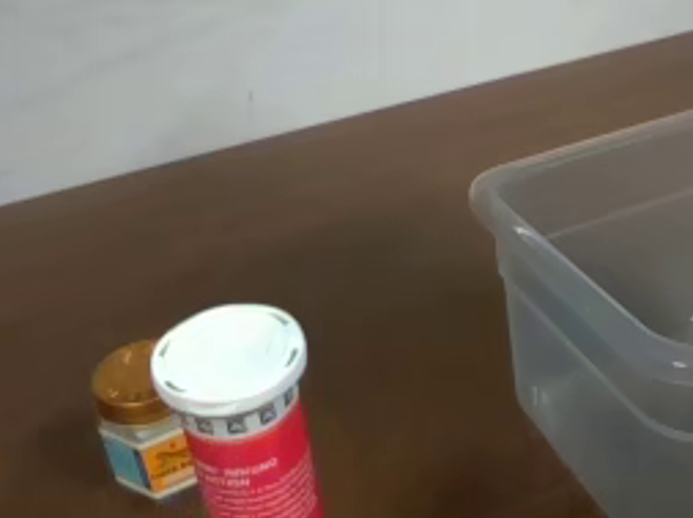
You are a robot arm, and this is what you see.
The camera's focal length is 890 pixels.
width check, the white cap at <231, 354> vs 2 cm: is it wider yes
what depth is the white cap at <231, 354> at 18 cm
